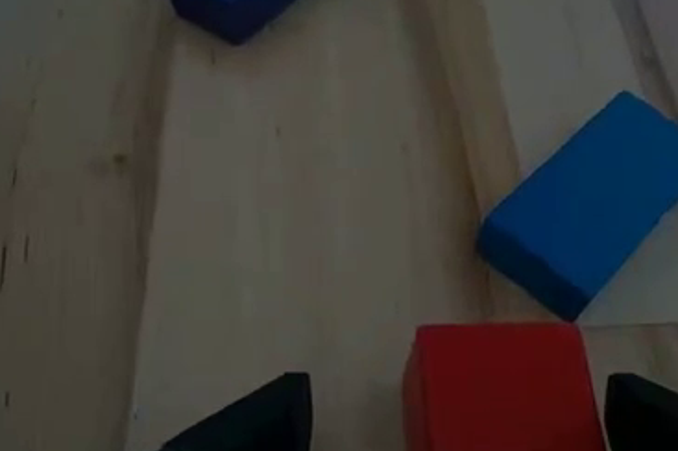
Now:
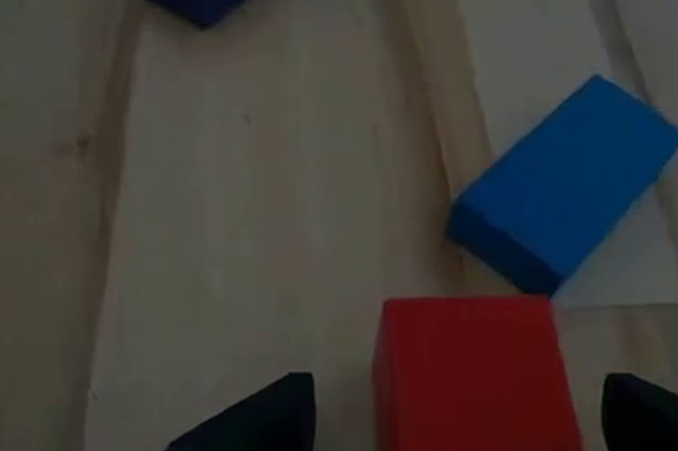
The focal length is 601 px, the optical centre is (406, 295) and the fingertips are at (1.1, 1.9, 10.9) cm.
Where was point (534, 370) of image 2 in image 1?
[566, 397]
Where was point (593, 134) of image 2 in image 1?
[622, 152]
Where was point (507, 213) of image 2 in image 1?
[534, 234]
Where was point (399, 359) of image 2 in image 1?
[434, 385]
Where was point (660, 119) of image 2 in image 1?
out of view
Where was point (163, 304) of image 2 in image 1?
[198, 321]
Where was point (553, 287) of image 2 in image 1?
[579, 307]
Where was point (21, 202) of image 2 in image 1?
[62, 219]
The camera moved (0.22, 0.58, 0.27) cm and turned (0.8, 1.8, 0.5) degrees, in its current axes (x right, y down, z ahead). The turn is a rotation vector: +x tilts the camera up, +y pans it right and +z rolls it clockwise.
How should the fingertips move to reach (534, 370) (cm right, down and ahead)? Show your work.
Same point in image 1: (566, 397)
Lens distortion: small
With the camera's turn undone = (566, 397) rotated by (-0.8, -1.8, -0.5) degrees = (547, 404)
Shift in y = 404 - 370 = 34 px
Pixels from centre = 404 - 295 = 109 px
Depth = (focal length * move down - pixels from centre * move ahead) / shift = (601 * 0.58 - 109 * 0.27) / 34 = (348.58 - 29.43) / 34 = 319.15 / 34 = 9.4 cm
Right of the camera = (x - centre x) * depth / focal length = (534 - 406) * 9.4 / 601 = 2.0 cm
Down from the camera = (y - centre y) * depth / focal length = (370 - 295) * 9.4 / 601 = 1.2 cm
Offset = (right, down, depth) - fingertips = (2.0, 1.2, 9.4) - (1.1, 1.9, 10.9) = (0.9, -0.7, -1.5) cm
Between the fingers? maybe
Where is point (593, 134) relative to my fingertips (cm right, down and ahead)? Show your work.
Same point in image 1: (622, 152)
Lens distortion: small
With the camera's turn undone = (622, 152) rotated by (-0.8, -1.8, -0.5) degrees = (599, 161)
Shift in y = 161 - 134 = 27 px
Pixels from centre = 161 - 295 = -134 px
Depth = (focal length * move down - pixels from centre * move ahead) / shift = (601 * 0.58 - (-134) * 0.27) / 27 = (348.58 - (-36.18)) / 27 = 384.76 / 27 = 14.3 cm
Right of the camera = (x - centre x) * depth / focal length = (593 - 406) * 14.3 / 601 = 4.4 cm
Down from the camera = (y - centre y) * depth / focal length = (134 - 295) * 14.3 / 601 = -3.8 cm
Offset = (right, down, depth) - fingertips = (4.4, -3.8, 14.3) - (1.1, 1.9, 10.9) = (3.3, -5.7, 3.4) cm
Between the fingers? no
